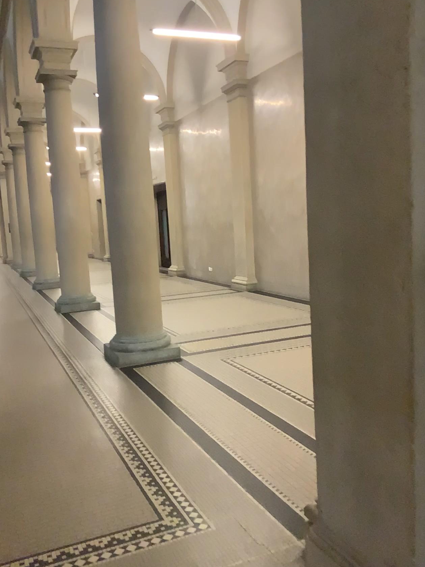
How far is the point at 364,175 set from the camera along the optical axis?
1.75 m

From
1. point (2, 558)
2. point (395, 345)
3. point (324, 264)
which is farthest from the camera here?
point (2, 558)

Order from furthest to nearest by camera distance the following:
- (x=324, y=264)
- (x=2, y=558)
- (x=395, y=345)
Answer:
(x=2, y=558) > (x=324, y=264) > (x=395, y=345)

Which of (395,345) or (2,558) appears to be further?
(2,558)

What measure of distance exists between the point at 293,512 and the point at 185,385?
2.17 metres

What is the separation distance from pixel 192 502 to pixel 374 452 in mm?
1435

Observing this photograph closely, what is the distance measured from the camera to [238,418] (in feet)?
13.4

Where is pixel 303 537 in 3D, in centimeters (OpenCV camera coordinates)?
(43, 118, 252)

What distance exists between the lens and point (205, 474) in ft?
10.7

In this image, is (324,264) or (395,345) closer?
(395,345)

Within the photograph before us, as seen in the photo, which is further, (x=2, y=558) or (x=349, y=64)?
(x=2, y=558)

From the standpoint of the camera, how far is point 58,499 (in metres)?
3.04

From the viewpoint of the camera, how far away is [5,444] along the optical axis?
3858mm

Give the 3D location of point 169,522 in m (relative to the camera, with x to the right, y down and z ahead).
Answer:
(-0.22, 1.22, 2.75)

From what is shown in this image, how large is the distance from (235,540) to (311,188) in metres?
1.69

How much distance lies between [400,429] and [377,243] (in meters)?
0.59

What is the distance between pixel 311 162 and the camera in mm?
2005

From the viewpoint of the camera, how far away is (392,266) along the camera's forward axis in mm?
1666

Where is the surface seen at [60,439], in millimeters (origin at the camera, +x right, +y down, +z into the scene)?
(-1096, 1126, 3889)

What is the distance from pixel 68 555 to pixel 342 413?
148 cm

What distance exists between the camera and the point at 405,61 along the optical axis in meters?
1.56

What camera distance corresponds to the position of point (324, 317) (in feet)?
6.65

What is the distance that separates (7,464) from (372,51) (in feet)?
10.7
